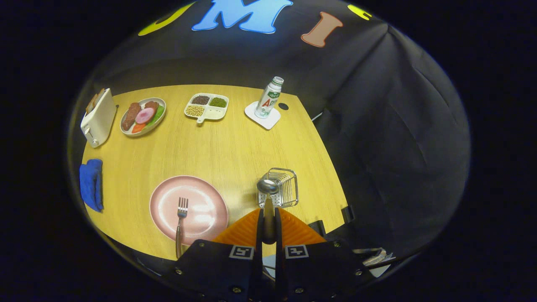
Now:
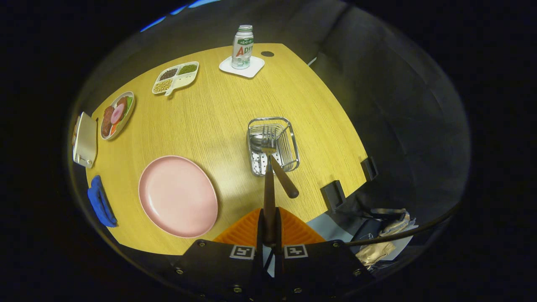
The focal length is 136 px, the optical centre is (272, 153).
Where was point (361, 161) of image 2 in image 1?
[342, 208]
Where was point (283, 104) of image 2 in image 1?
[289, 157]
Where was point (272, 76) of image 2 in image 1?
[284, 130]
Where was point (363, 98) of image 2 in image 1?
[353, 155]
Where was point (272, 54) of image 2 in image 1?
[287, 108]
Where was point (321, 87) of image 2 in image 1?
[319, 145]
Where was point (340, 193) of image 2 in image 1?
[322, 230]
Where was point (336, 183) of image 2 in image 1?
[319, 222]
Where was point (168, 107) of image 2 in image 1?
[197, 133]
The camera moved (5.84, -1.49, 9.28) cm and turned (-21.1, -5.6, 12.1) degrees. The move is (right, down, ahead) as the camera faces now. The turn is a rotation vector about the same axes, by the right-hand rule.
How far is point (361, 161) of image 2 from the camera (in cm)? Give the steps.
Match in image 1: (342, 208)
Lens distortion: too large to triangulate
Estimated depth ≈ 38.2 cm
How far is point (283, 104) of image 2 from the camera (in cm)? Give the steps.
Match in image 1: (289, 157)
Lens distortion: too large to triangulate
Estimated depth ≈ 36.9 cm
